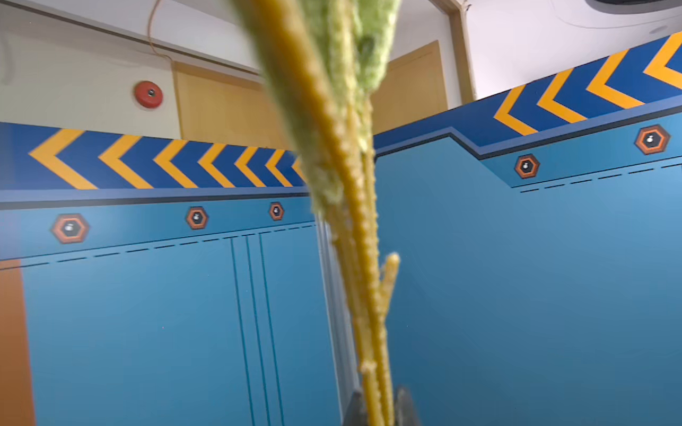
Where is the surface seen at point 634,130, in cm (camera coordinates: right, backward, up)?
(48.2, -52.7, 12.7)

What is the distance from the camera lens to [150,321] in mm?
663

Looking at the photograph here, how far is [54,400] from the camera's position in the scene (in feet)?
1.85

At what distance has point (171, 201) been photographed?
0.71 m

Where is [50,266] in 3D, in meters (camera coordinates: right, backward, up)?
(-0.417, -0.576, -0.071)

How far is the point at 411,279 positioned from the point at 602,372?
400 mm

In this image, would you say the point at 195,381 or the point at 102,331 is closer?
the point at 102,331

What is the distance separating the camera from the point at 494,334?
0.71 meters

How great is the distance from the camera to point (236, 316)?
78.4cm

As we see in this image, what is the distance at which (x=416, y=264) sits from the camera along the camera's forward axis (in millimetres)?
822

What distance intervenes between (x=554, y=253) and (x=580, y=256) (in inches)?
1.68

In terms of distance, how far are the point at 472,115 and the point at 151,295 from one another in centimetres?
67.9

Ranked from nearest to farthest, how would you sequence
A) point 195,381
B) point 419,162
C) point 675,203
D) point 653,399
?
point 675,203, point 653,399, point 195,381, point 419,162

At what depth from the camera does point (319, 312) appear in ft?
3.13

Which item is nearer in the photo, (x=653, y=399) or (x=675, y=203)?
(x=675, y=203)

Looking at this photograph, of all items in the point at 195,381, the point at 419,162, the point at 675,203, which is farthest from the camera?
the point at 419,162

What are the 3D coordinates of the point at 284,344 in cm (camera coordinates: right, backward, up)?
(-12.6, -86.3, -28.6)

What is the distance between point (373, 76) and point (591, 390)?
76.6cm

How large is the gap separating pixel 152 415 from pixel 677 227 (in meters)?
0.90

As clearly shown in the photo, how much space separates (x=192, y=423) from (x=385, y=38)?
2.587 ft

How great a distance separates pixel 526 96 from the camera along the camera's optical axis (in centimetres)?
63.1

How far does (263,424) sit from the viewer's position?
2.631 ft
